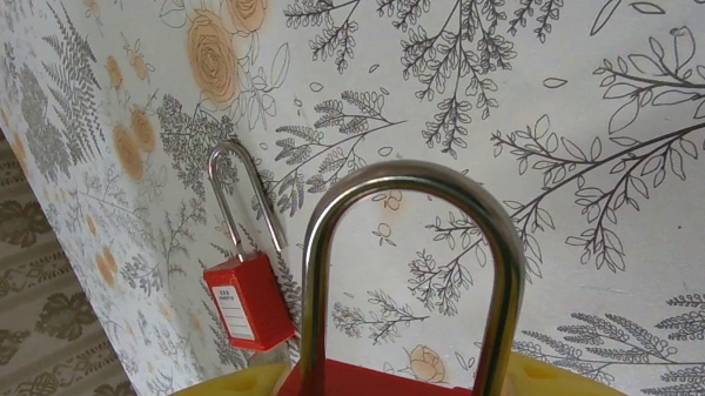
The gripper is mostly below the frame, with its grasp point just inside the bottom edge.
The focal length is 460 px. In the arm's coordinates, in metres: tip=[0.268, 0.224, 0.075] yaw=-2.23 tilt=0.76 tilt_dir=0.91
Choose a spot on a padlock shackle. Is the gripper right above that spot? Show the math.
Padlock shackle: pixel (434, 179)
Where the gripper would land: (525, 261)
Gap right in the image ≈ 0.014 m (measured in the arm's xy plane; from this camera angle, the point appears left of the landing spot)
Gap up in the image ≈ 0.049 m
Image right, in the arm's axes = (cos(yaw), sin(yaw)) = (cos(-2.23), sin(-2.23)) = (-0.612, -0.790)
Image up, in the arm's axes = (-sin(yaw), cos(yaw)) = (0.790, -0.612)
Move = gap right × image right + gap up × image up = 0.014 × (-0.612, -0.790) + 0.049 × (0.790, -0.612) = (0.030, -0.041) m
Goal = tip + move = (0.268, 0.224) + (0.030, -0.041) = (0.298, 0.183) m
Distance to move = √(0.030² + (-0.041)²) = 0.051 m
Lined up (within 0.02 m)? 0.051 ≥ 0.02, so no
